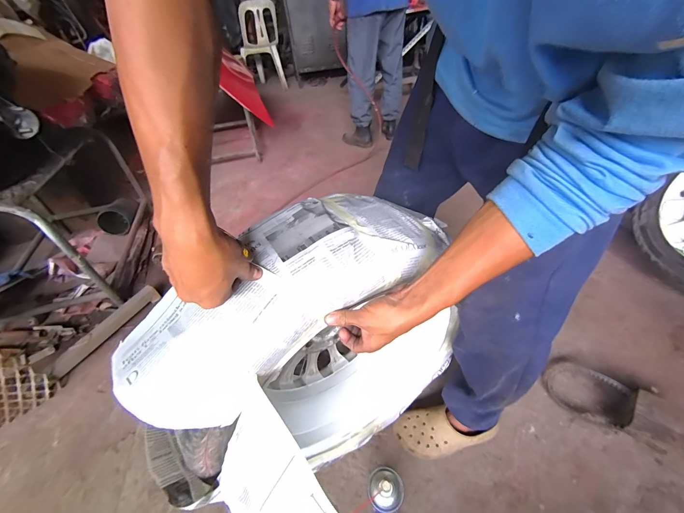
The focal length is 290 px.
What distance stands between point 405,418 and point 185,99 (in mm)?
780

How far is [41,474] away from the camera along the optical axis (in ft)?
2.556

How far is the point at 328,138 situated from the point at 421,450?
2.448 m

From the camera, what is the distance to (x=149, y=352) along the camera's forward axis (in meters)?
0.321

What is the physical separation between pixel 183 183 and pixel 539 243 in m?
0.297

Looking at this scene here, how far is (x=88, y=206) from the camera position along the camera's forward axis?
164.3cm

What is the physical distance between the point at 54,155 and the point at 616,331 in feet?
6.666

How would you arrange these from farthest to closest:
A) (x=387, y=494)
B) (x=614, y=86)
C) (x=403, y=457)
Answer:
(x=403, y=457), (x=387, y=494), (x=614, y=86)

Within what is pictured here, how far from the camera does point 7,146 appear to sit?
2.869ft

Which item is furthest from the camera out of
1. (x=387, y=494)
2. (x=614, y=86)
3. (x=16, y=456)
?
(x=16, y=456)

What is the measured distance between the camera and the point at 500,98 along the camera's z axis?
1.128 feet

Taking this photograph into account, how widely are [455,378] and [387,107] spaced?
1.963 metres

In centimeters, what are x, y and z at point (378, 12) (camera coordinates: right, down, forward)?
(20.5, -137.0, 162.2)

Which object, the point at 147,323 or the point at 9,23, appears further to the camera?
the point at 9,23

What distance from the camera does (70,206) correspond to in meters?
1.532

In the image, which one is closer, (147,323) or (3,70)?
(147,323)

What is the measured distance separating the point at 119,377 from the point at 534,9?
469 mm

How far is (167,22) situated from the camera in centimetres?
19.2

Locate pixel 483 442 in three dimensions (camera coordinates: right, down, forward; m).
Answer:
(0.351, 0.463, 0.717)

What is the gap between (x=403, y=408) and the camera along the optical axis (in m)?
0.714

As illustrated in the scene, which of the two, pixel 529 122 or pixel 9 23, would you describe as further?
pixel 9 23

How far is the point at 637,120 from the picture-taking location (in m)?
0.168

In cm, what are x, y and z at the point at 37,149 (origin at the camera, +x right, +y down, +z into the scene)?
(-104.2, -36.4, 98.7)
